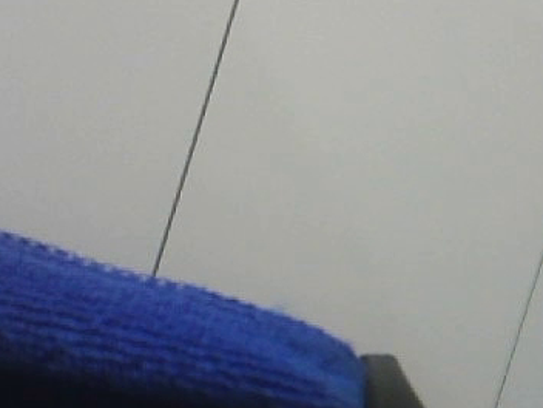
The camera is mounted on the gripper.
What's the depth of the spot at pixel column 295, row 71 in this frame?
Answer: The scene depth at the spot at pixel column 295, row 71 is 0.784m.
What's the depth of the spot at pixel column 458, row 206 in this frame?
Answer: The scene depth at the spot at pixel column 458, row 206 is 0.761m.
What's the depth of the spot at pixel column 522, row 187 in this frame?
Answer: The scene depth at the spot at pixel column 522, row 187 is 0.743m.
What's the depth of the spot at pixel column 411, row 152 in this frame?
Answer: The scene depth at the spot at pixel column 411, row 152 is 0.769m.
